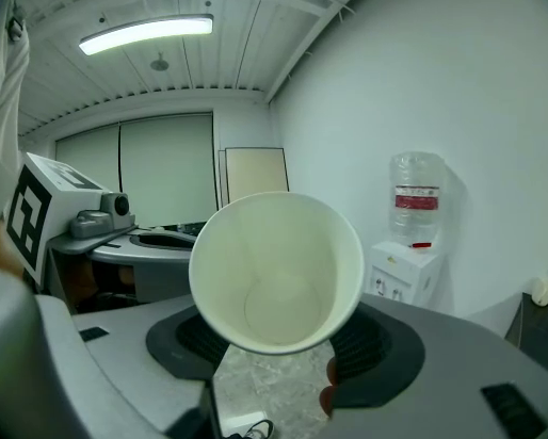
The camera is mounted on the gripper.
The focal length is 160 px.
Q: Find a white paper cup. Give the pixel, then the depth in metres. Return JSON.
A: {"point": [276, 272], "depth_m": 0.1}
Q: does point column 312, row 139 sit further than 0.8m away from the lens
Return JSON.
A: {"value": true}
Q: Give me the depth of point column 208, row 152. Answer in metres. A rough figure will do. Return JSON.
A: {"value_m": 2.4}
